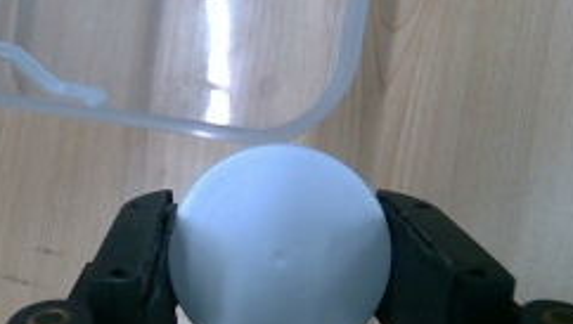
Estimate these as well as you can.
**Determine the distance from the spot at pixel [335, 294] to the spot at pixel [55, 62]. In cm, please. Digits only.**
24.3

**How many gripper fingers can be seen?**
Two fingers

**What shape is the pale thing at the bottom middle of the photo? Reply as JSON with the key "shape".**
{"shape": "round"}

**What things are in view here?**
A white ball held in a black gripper and part of a clear plastic container, on a wood-grain surface.

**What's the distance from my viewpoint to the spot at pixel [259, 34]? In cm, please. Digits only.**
27.4

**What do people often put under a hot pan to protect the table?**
A trivet

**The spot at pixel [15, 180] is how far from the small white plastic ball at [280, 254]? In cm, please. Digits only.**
24.1

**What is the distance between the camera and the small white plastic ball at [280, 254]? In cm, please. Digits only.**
9.0

